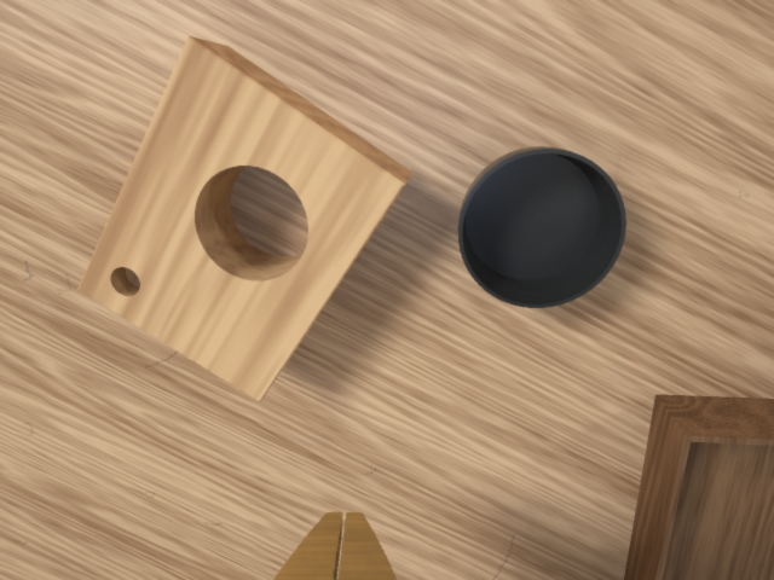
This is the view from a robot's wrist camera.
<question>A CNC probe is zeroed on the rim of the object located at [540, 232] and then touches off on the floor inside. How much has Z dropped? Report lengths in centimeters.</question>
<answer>about 1.6 cm</answer>
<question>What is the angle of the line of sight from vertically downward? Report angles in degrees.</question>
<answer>about 21°</answer>
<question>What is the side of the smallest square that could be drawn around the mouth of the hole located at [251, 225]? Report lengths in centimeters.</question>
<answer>about 2.9 cm</answer>
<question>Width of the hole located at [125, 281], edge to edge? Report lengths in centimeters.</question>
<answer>about 0.8 cm</answer>
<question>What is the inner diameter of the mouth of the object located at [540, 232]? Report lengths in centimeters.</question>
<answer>about 3.7 cm</answer>
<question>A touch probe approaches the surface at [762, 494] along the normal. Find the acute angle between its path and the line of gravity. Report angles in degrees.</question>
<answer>about 0°</answer>
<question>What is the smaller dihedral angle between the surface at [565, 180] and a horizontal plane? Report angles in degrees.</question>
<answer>about 0°</answer>
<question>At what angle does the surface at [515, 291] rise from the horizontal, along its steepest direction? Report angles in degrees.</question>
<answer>about 87°</answer>
